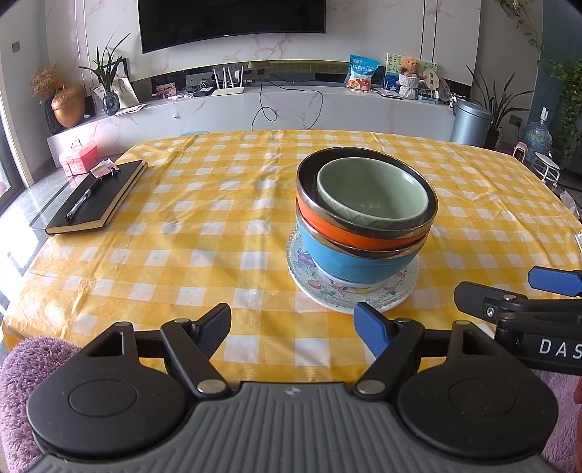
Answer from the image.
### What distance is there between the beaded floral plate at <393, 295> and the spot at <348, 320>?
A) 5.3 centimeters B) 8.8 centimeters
A) 5.3 centimeters

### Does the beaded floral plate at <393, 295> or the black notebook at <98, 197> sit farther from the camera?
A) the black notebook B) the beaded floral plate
A) the black notebook

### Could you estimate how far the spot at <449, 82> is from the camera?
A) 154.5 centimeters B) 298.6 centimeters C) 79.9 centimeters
A) 154.5 centimeters

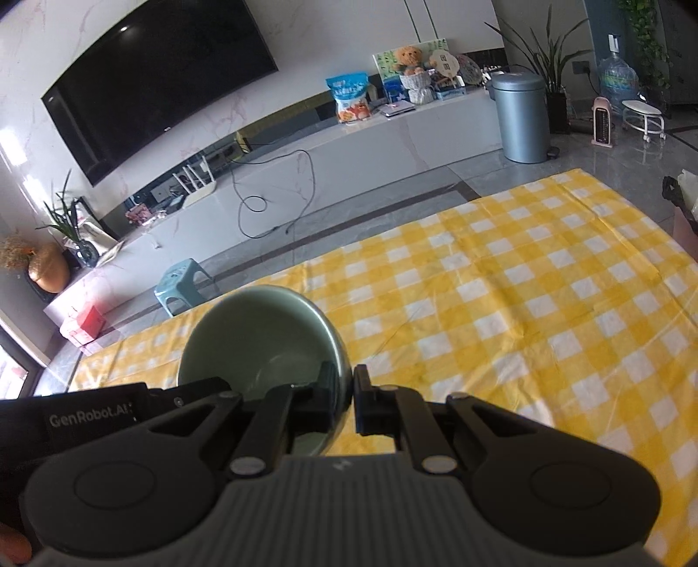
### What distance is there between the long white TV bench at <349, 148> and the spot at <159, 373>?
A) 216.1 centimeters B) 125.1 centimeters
B) 125.1 centimeters

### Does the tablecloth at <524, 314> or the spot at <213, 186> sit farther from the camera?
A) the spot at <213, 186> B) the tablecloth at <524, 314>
A) the spot at <213, 186>

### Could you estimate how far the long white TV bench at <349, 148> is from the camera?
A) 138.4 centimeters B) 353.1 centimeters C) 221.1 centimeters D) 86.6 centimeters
A) 138.4 centimeters

